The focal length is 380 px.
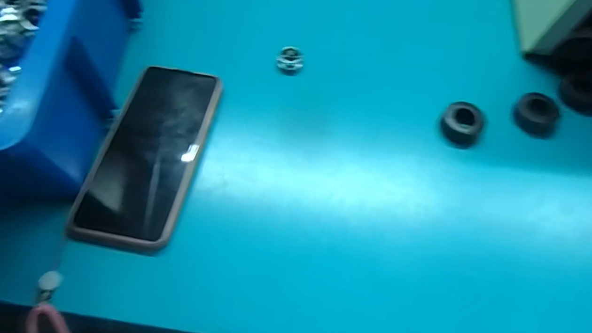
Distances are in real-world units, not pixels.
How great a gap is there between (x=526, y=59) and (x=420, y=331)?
29.9cm

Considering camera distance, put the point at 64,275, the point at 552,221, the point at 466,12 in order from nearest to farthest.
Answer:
the point at 64,275
the point at 552,221
the point at 466,12

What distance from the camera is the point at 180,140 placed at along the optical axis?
1.067 ft

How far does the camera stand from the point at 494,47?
16.42 inches

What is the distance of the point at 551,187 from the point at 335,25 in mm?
299

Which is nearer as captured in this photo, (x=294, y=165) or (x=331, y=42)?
(x=294, y=165)

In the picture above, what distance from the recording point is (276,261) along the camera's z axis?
30.7 centimetres

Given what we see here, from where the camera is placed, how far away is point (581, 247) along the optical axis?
303 millimetres

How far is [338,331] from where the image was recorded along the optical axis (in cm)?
30.2

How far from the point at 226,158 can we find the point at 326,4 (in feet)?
0.922

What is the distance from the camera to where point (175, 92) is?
13.79 inches

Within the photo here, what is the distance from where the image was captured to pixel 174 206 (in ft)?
0.982

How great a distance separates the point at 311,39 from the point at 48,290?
0.364 meters

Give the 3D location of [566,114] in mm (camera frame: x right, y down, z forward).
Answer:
(261, -50, 362)

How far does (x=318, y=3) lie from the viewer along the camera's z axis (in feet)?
1.615

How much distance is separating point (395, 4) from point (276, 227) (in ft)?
1.112

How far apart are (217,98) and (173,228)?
128mm

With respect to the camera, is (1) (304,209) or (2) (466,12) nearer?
(1) (304,209)

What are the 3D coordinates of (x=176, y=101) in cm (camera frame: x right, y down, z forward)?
(-11.0, -5.9, 34.6)

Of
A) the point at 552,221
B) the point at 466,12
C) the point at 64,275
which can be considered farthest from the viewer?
the point at 466,12

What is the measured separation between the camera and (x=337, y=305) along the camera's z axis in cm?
30.7

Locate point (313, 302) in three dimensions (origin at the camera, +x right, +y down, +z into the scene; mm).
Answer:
(14, 110, 305)

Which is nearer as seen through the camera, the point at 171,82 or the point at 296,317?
the point at 296,317
